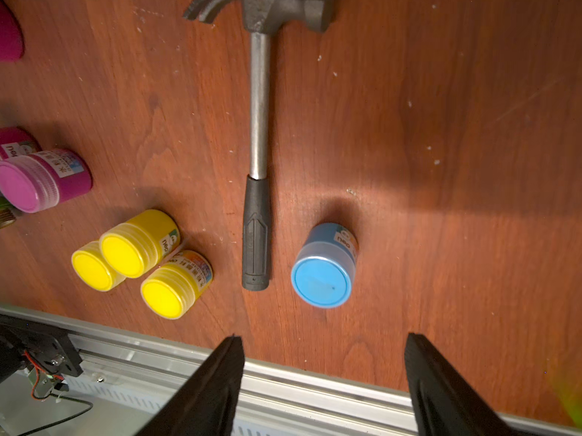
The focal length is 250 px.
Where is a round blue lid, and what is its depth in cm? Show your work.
Location: (319, 278)
Edge pixels: (292, 283), (350, 283)
Apparent size = 350 - 292 = 58 px
Real size ≈ 3.1 cm
Distance from the camera = focal length · real size / apparent size = 250 · 3.1 / 58 = 13.4 cm
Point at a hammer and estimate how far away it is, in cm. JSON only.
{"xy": [272, 7], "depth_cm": 10.0}
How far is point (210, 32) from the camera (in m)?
0.12
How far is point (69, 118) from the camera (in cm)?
16.3
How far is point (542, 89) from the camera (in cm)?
10.3
